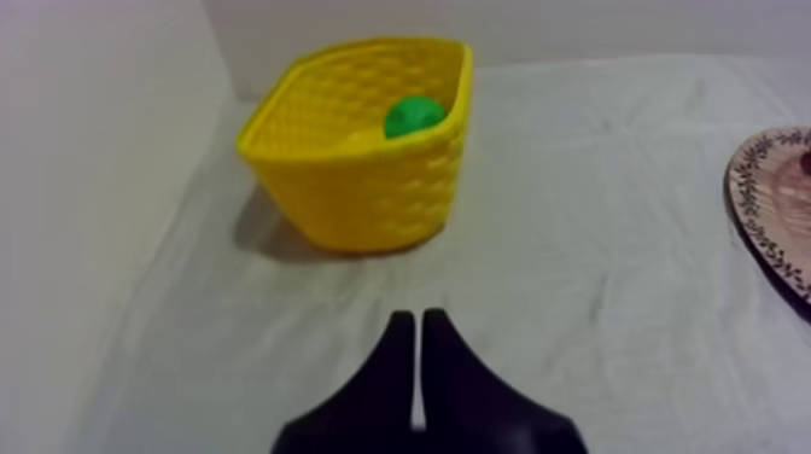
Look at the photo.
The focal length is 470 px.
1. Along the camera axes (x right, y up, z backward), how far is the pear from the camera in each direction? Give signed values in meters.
(0.009, 0.116, -0.466)
